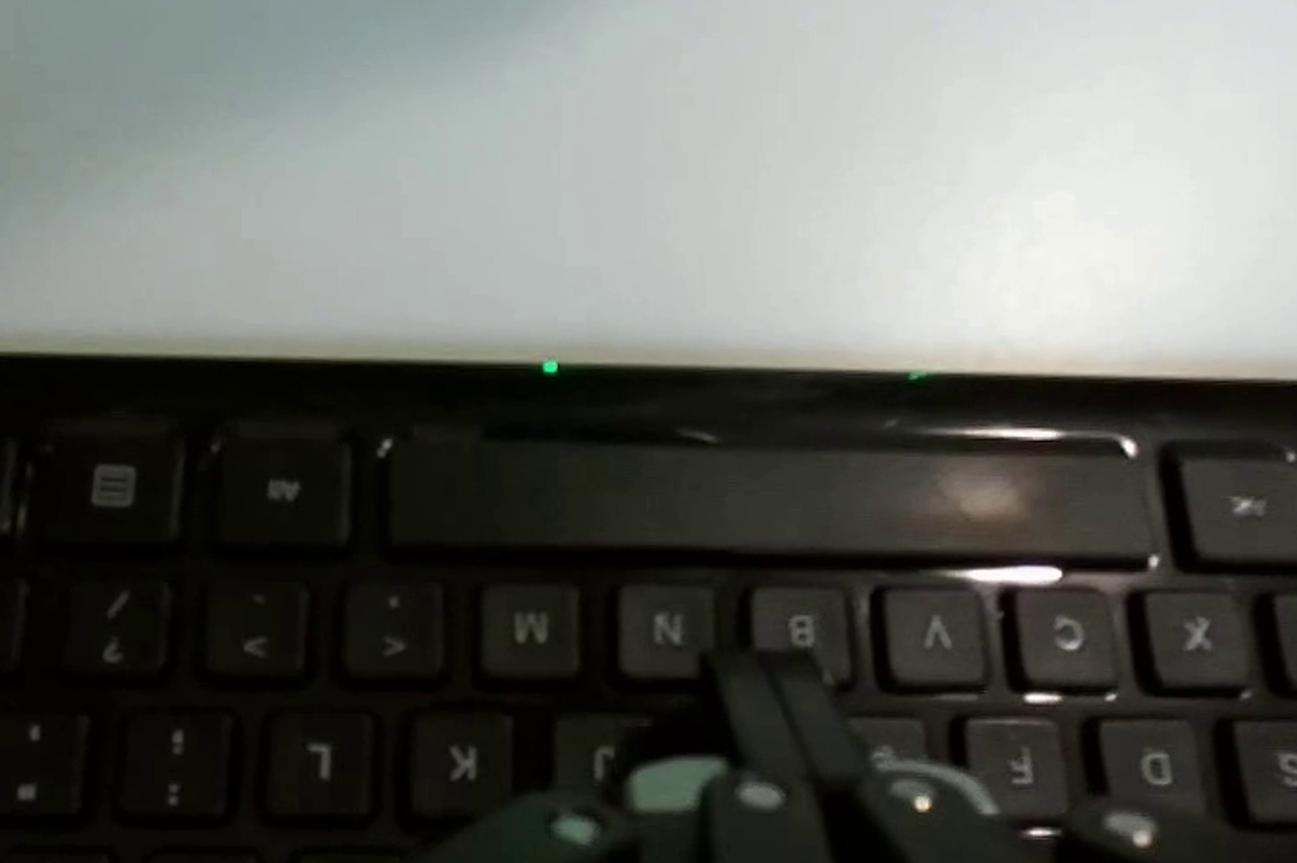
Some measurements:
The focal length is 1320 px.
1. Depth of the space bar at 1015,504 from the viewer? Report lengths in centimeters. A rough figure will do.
Its depth is about 19 centimeters.
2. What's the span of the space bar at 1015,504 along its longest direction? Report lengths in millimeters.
close to 110 millimeters
